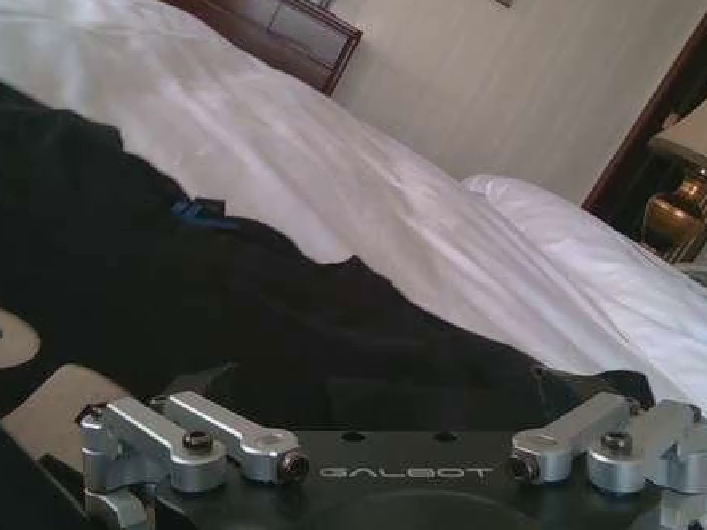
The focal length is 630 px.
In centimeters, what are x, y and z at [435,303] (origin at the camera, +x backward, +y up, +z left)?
(-45.1, -2.7, -5.9)

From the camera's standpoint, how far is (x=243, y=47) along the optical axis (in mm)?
2921

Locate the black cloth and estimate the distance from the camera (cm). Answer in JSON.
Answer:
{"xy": [42, 212], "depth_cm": 25.5}

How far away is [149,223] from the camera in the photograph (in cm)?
29.5

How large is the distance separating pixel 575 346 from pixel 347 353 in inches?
12.47

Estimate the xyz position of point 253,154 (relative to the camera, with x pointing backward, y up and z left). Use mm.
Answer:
(-505, 90, 81)

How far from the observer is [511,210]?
131.2 cm

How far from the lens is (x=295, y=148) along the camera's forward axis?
615mm

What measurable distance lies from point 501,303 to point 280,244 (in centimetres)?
24.4

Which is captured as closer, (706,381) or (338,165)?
(706,381)

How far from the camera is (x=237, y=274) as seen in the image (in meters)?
0.29

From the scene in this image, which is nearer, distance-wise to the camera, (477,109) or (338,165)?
(338,165)

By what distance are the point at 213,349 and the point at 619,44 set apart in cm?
367.4

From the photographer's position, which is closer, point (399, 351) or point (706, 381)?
point (399, 351)

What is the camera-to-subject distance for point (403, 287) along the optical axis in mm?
444

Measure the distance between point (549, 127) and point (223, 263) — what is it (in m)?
3.48

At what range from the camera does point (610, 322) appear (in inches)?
27.71

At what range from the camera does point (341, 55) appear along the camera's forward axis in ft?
9.61
